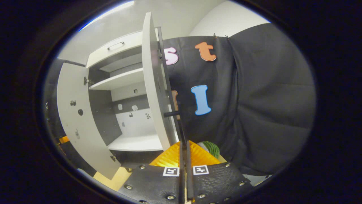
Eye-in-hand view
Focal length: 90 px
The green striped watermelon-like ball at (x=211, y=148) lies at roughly 22.0 inches from the camera.
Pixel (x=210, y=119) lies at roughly 30.7 inches from the camera.
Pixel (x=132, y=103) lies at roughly 22.4 inches from the camera.
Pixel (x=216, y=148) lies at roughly 22.6 inches from the camera.
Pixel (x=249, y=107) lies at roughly 24.9 inches from the camera.
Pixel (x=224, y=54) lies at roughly 27.5 inches from the camera.
